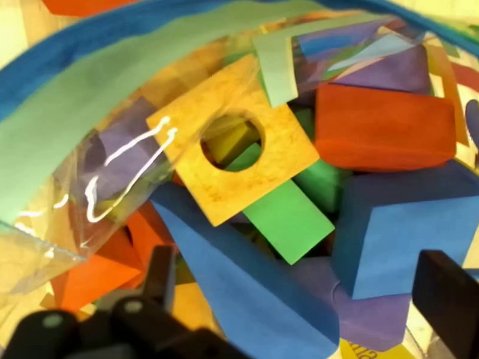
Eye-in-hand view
How far should the jaws open to grab the orange-red block at [384, 129]? -> ~1.9 inches
Need the orange-red block at [384, 129]'s length. -> ~3.4 inches
Work out how far the green block at [285, 216] is from the camera's viewpoint. -> ~10.7 inches
Need depth of the purple block at [373, 316] from the camera. -> ~11.9 inches
